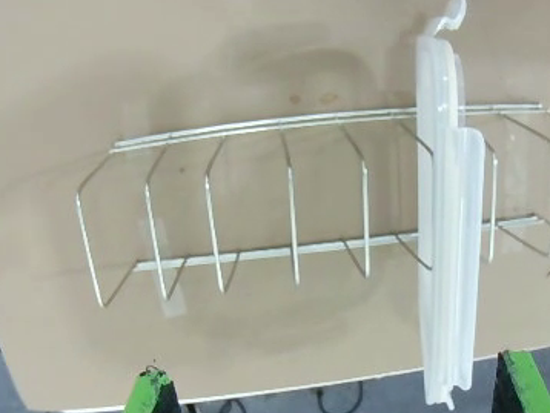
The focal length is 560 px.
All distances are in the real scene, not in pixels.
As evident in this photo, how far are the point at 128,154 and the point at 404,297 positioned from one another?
0.743 feet

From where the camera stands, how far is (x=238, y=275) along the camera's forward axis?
40.2 centimetres

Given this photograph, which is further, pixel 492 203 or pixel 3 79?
pixel 492 203

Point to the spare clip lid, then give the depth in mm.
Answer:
(449, 260), 230 mm

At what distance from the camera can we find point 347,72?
363 mm

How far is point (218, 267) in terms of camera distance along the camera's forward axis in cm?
39.8

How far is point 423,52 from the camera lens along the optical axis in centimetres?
24.5

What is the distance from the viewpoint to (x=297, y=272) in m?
0.395

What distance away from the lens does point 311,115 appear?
36.8 centimetres

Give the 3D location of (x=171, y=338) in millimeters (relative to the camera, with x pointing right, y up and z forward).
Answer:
(-81, -99, 416)

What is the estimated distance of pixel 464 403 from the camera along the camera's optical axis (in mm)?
1515

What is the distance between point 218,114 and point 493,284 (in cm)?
24.4

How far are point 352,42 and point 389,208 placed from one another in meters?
0.118

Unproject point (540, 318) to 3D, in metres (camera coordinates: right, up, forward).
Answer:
(0.218, -0.091, 0.422)

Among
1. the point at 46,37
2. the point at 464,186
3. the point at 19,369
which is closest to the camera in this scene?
the point at 464,186

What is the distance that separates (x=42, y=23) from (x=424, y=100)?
25.8 cm

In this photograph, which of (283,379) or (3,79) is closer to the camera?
(3,79)

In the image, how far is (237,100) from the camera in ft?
1.202

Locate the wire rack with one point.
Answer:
(245,227)
